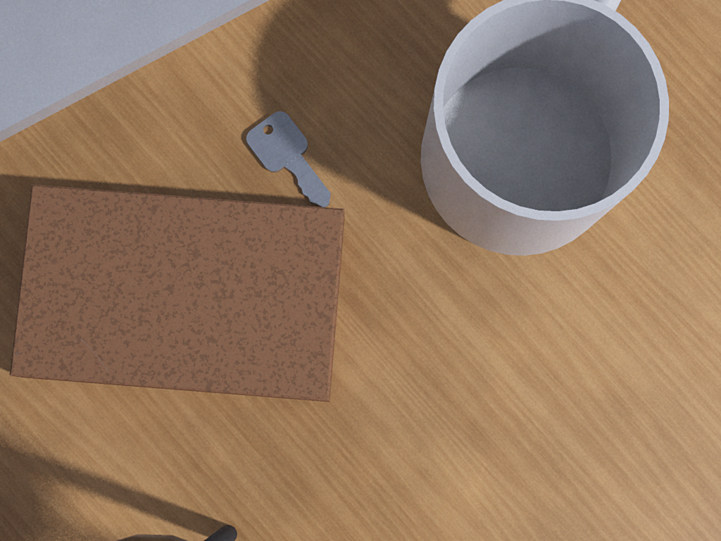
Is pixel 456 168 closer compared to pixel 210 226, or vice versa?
pixel 456 168

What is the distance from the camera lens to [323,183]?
0.473 meters

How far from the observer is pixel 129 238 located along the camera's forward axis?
44.9cm

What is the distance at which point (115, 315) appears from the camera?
44.5cm

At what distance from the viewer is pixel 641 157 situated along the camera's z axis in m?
0.407

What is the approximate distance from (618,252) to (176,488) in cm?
19.2

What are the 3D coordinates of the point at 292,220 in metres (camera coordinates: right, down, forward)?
(-0.025, -0.018, 0.450)

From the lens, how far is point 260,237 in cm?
44.9

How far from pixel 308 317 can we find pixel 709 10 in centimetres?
20.2

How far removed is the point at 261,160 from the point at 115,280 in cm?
7.3

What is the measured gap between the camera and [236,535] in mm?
452

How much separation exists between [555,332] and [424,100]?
0.341ft

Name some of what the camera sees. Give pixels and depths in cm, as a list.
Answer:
- box (179, 293): 44.6 cm

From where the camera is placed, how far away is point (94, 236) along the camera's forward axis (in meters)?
0.449

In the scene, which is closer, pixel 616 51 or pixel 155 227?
pixel 616 51

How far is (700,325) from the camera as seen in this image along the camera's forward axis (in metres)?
0.466

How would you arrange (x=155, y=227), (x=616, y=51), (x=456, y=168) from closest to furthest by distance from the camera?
1. (x=456, y=168)
2. (x=616, y=51)
3. (x=155, y=227)

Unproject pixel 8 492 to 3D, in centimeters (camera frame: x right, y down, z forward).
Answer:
(-13.2, 8.4, 45.7)
